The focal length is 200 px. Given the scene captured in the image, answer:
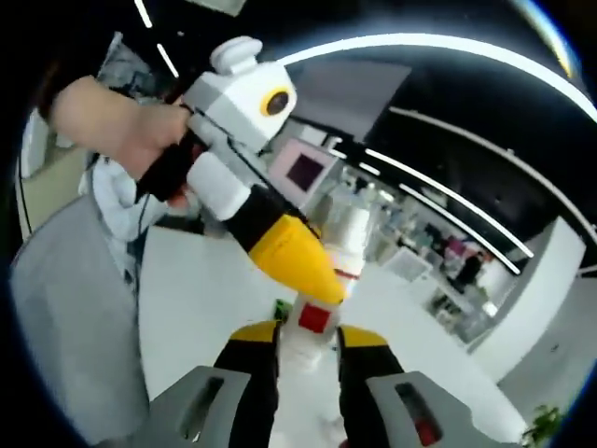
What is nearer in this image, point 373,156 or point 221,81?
point 221,81

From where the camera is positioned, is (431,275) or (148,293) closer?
(148,293)

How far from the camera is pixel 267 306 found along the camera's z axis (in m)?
0.415

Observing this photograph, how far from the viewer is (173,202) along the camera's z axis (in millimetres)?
128

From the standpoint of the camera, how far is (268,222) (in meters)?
0.083

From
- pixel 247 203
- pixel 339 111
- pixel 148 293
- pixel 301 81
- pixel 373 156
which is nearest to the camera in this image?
pixel 247 203

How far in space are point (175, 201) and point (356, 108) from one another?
570 millimetres

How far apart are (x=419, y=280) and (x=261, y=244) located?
7.907ft

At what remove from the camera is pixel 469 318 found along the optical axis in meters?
1.522

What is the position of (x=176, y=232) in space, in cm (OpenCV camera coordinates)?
(-35.8, -0.2, 44.2)

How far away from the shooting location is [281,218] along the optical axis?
0.083m

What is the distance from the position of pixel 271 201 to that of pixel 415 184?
490.0cm

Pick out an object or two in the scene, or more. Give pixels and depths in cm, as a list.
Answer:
- bottle (315, 322): 10.3 cm

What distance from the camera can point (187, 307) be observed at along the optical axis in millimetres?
289

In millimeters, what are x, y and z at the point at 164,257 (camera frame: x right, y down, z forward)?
(-323, 52, 348)

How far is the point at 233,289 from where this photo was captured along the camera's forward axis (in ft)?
1.322

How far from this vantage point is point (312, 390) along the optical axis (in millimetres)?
269

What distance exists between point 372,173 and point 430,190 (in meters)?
1.513
